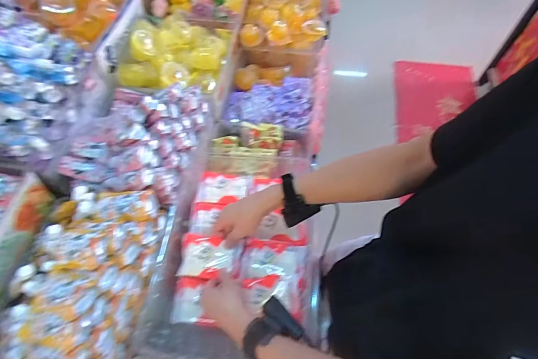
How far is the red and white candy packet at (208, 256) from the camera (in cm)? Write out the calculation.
Edges: (181, 255), (238, 255)
True size ≈ 10.4 cm
Apparent size = 238 − 181 = 57 px
Focal length ≈ 330 px
Distance = focal length × true size / apparent size = 330 × 10.4 / 57 = 60.2 cm
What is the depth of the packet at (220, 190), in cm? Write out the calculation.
Edges: (197, 186), (250, 191)
True size ≈ 10.9 cm
Apparent size = √((250 − 197)² + (191 − 186)²) = 53 px
Distance = focal length × true size / apparent size = 330 × 10.9 / 53 = 67.9 cm
